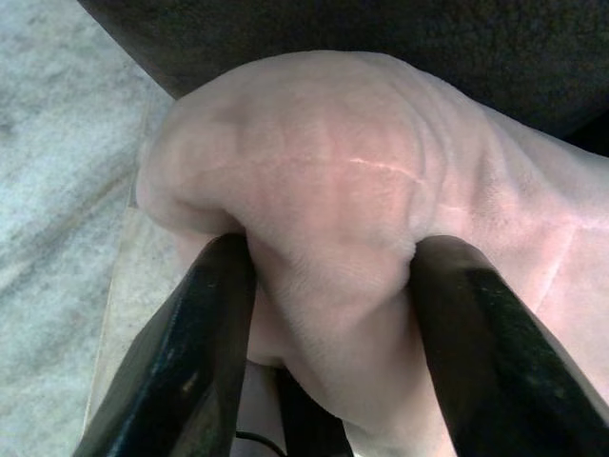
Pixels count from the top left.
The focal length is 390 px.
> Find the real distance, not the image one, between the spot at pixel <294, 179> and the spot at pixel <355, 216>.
0.013 m.
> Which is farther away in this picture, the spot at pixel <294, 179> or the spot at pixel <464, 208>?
The spot at pixel <464, 208>.
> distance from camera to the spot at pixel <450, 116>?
0.095 m.
